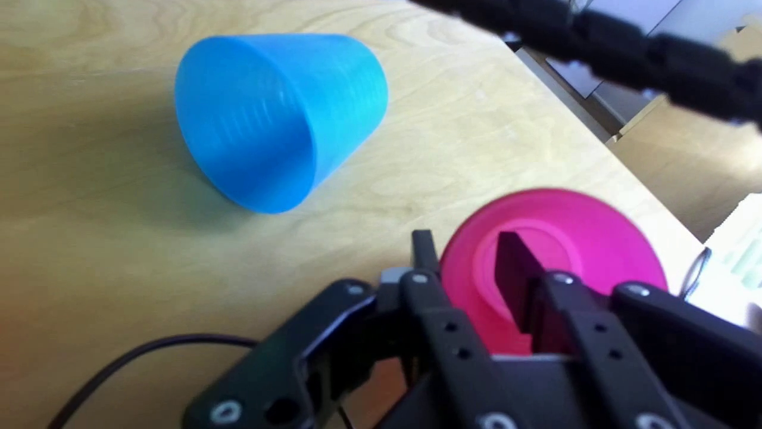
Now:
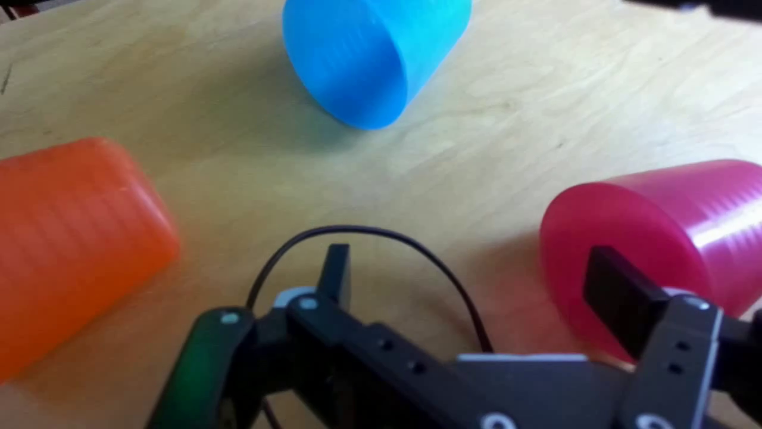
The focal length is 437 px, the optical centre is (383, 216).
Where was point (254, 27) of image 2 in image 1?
[138, 74]
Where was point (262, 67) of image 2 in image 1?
[138, 120]
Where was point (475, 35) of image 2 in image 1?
[384, 134]
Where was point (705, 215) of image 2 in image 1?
hidden
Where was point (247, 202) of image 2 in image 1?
[77, 283]
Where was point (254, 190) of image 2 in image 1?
[92, 269]
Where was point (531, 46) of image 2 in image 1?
[435, 155]
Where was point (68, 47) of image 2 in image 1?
out of view
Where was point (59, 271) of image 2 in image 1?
out of view
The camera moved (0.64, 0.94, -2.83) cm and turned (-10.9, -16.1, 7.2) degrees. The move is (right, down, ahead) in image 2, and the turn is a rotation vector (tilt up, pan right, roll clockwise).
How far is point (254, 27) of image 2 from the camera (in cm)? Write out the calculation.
Match in image 1: (138, 74)
Lens distortion: small
With the camera's turn undone = (138, 74) rotated by (10.9, 16.1, -7.2) degrees = (250, 22)
Disparity in y = 22 - 27 = -5 px, too small to triangulate
Depth: about 26.9 cm
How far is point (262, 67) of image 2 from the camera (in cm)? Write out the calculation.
Match in image 1: (138, 120)
Lens distortion: small
With the camera's turn undone = (138, 120) rotated by (10.9, 16.1, -7.2) degrees = (258, 67)
Disparity in x = 258 - 262 = -4 px, too small to triangulate
Depth: about 25.6 cm
